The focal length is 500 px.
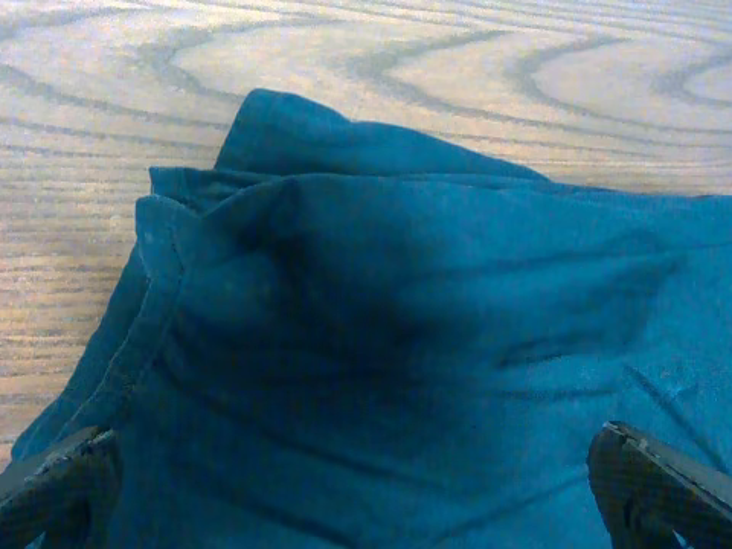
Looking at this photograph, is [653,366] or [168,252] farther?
[653,366]

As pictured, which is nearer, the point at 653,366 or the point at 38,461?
the point at 38,461

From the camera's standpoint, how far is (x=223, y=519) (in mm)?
169

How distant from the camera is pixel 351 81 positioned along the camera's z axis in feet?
0.885

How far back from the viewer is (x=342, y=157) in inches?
9.46

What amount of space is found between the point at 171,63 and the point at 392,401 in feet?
0.660

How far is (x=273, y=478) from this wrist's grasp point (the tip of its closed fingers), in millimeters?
97

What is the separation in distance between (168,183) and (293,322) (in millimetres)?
84

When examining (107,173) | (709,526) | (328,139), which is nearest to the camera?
(709,526)

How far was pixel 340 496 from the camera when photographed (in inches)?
7.06

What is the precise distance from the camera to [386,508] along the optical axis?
18.1 centimetres

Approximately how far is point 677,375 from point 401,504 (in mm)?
144

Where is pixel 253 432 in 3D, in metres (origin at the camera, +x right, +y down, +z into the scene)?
(-0.042, 0.059, 0.183)

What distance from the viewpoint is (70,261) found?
19.8 centimetres

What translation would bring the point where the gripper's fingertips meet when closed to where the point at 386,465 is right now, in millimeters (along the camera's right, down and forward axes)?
(10, 39, 92)

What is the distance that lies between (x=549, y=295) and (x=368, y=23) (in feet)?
0.621

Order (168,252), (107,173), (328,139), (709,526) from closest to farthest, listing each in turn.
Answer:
(709,526), (168,252), (107,173), (328,139)

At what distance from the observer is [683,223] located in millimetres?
255

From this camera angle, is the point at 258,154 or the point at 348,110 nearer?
the point at 258,154

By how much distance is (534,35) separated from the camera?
12.44 inches

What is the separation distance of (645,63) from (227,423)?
0.337 meters

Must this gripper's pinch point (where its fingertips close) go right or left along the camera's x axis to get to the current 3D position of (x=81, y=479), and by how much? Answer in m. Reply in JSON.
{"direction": "left", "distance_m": 0.044}

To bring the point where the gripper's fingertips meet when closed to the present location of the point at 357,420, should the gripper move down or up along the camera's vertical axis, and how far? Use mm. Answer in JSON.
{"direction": "down", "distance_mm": 23}

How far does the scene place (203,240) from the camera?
201mm

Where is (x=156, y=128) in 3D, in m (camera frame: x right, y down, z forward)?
(-0.100, -0.069, 0.233)

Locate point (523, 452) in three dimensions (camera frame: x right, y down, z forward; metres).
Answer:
(0.063, 0.071, 0.199)

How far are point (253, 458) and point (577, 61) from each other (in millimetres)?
298
